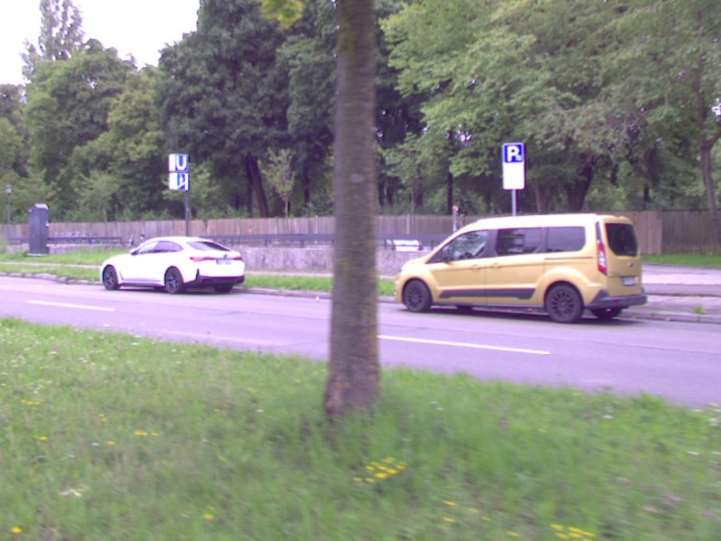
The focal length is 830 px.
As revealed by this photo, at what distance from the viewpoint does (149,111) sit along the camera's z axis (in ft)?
192

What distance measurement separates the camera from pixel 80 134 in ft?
216

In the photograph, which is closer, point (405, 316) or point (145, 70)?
point (405, 316)

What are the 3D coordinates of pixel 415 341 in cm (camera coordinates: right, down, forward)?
(74, 91, 1126)

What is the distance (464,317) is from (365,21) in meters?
11.3

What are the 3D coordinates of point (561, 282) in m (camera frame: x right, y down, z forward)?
(3.41, 0.19, 14.26)

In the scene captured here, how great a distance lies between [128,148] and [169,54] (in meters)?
9.13

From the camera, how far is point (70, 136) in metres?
65.7

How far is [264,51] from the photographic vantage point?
51.0 m

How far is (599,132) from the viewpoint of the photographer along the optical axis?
2550 centimetres

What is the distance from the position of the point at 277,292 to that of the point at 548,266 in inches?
357

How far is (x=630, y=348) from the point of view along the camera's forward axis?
1054 centimetres

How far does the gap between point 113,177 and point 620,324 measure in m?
53.2

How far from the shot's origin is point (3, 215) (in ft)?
227

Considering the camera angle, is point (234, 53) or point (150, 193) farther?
point (150, 193)

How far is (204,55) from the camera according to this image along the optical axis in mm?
51101

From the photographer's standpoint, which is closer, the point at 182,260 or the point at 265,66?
the point at 182,260

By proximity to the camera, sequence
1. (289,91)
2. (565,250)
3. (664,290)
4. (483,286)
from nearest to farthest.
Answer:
(565,250)
(483,286)
(664,290)
(289,91)

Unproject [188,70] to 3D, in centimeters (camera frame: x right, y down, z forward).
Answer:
(-1084, -1224, 5123)

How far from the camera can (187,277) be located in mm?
20853

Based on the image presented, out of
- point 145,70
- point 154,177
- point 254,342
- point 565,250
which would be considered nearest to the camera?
point 254,342

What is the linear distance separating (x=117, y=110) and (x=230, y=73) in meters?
13.0

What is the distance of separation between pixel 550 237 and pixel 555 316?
4.29ft
